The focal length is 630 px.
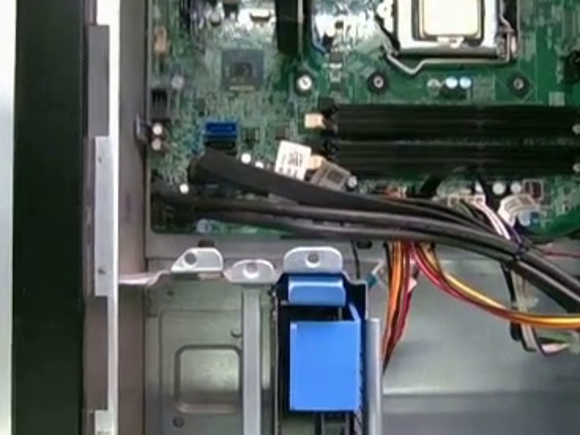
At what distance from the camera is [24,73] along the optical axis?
16.9 cm

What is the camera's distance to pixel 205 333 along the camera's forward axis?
0.33 metres

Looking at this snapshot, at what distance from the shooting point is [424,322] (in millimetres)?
337

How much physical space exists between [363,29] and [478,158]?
3.56 inches

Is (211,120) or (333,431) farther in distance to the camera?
(211,120)

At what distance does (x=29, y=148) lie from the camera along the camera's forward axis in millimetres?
168

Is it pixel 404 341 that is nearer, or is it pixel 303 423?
pixel 303 423

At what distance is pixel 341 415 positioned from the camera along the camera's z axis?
0.607ft

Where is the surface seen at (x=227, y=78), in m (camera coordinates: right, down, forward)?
(-0.032, -0.072, 0.328)

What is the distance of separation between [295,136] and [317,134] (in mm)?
11

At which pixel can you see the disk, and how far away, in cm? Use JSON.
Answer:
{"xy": [322, 369], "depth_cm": 18.1}

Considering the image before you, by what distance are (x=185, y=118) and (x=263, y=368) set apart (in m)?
0.17

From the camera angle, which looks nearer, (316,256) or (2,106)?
(316,256)

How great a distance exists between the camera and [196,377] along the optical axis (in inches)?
12.96

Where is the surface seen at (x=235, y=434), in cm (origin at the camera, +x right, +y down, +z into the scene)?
(-2.9, 11.6, 32.7)

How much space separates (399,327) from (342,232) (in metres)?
0.05

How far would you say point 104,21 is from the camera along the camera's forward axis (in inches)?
6.98

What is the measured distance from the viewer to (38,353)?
0.16 meters
